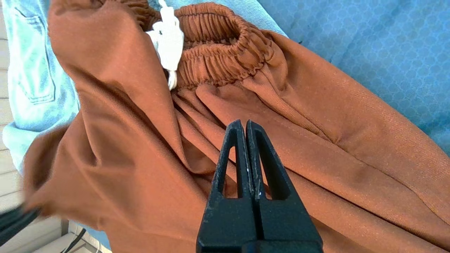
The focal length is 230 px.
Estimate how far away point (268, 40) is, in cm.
18.0
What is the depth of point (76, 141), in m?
0.231
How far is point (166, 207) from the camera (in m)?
0.216
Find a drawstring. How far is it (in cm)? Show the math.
Pixel: (166, 34)
Edge pixels: (155, 49), (183, 37)
Apparent span = √((183 - 155)² + (49 - 37)²) = 30 px
True span ≈ 2.7 cm
Depth = focal length · true span / apparent span = 230 · 2.7 / 30 = 20.7 cm
